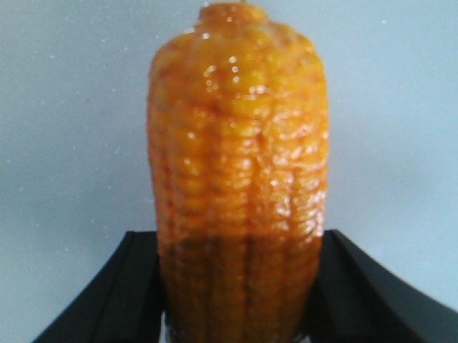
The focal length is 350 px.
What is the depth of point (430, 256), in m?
0.142
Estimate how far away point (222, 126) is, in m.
0.075
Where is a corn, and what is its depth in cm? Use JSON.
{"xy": [237, 124], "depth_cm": 7.5}
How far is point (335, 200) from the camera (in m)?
0.138
